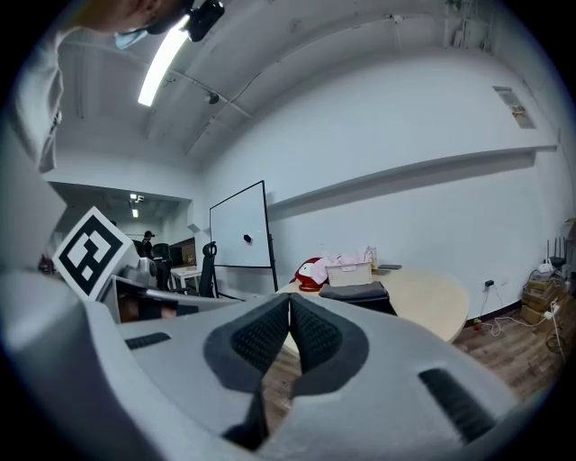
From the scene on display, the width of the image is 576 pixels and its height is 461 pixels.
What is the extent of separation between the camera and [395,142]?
0.82 meters

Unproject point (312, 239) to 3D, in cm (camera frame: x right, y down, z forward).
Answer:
(24.3, 12.6, 136.0)

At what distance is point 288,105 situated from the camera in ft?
4.63

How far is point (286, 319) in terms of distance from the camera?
0.312ft

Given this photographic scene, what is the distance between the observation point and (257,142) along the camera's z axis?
166.6cm

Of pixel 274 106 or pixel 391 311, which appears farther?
pixel 274 106

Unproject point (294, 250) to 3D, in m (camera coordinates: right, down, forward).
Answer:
(0.064, 0.265, 1.467)

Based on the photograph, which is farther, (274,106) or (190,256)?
(190,256)

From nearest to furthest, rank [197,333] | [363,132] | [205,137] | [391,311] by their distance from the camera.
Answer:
[197,333] < [391,311] < [363,132] < [205,137]

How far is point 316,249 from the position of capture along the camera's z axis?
4.381ft

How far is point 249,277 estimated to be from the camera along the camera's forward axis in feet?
6.00

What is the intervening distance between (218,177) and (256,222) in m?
1.49

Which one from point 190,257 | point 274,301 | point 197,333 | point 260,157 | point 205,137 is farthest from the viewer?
point 190,257

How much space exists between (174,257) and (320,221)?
13.141 ft

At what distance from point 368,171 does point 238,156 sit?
1809mm

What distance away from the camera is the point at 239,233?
153.4 cm

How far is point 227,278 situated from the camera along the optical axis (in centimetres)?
215.3

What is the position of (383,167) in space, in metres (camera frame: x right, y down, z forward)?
(0.742, -0.460, 0.884)

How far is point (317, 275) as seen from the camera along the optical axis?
742 mm

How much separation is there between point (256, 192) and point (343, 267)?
1140mm

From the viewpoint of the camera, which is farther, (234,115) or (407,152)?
(234,115)

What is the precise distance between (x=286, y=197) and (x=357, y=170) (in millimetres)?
712

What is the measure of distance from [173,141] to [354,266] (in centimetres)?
370.7
